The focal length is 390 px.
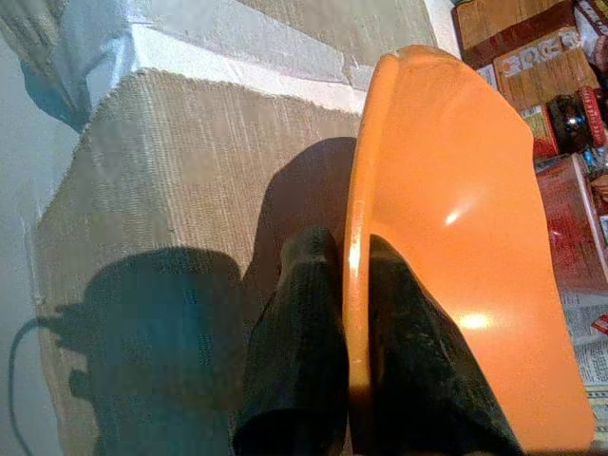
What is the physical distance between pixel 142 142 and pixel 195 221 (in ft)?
0.08

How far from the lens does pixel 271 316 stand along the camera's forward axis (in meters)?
0.07

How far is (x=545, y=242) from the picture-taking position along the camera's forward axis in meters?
0.21

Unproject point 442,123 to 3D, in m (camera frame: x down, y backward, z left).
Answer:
(-0.041, -0.160, -0.057)

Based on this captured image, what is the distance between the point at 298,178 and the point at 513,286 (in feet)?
0.46

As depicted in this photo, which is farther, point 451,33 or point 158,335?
point 451,33

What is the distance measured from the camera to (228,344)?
0.11 metres

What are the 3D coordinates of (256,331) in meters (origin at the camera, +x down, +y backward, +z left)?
(0.019, -0.067, 0.008)

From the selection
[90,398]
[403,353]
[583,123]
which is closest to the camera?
[403,353]

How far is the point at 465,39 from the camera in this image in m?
0.43

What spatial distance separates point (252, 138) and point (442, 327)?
8.8 cm

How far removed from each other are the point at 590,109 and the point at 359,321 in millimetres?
402

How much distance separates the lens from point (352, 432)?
0.06m

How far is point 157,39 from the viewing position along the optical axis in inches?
4.27

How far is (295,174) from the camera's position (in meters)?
0.14

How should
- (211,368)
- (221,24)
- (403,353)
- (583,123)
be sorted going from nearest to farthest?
(403,353) < (211,368) < (221,24) < (583,123)

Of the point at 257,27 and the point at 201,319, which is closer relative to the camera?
the point at 201,319

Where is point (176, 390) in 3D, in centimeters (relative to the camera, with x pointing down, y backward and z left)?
(4.8, -11.0, 3.7)

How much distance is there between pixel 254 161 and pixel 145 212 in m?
0.04

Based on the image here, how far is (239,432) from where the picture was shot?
0.187ft

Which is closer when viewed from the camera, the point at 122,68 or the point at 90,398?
the point at 122,68

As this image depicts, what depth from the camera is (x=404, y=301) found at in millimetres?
64
